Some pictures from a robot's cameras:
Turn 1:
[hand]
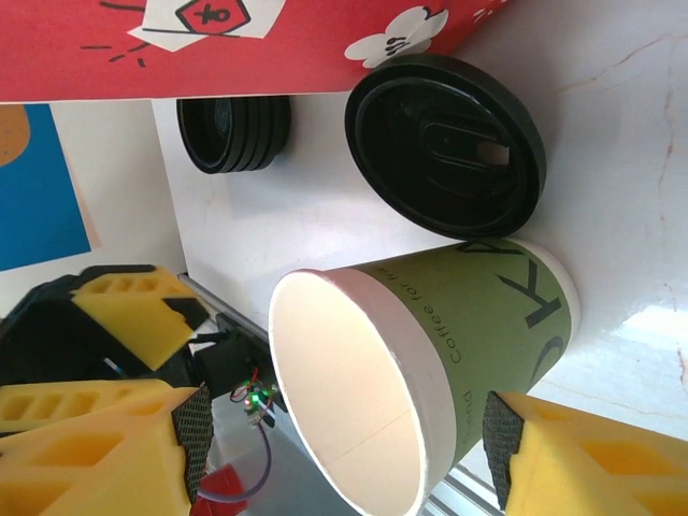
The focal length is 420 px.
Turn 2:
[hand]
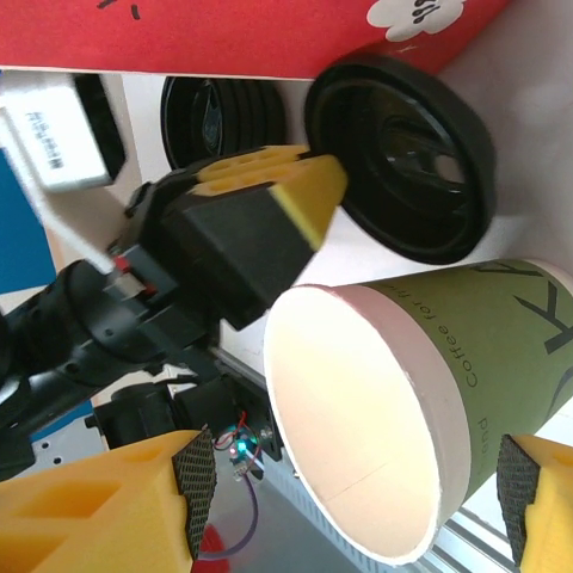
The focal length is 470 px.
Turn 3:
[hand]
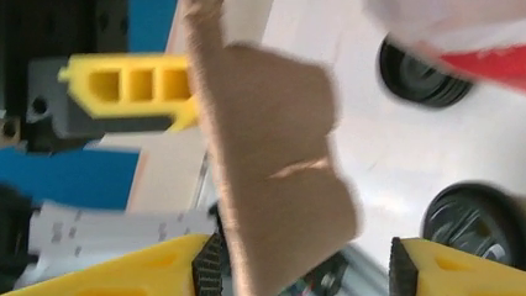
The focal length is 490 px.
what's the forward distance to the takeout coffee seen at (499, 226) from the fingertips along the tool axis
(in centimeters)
16.9
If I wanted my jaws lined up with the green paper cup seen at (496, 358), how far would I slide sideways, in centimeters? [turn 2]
right: 4.1
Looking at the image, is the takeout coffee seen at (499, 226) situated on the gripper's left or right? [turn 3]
right
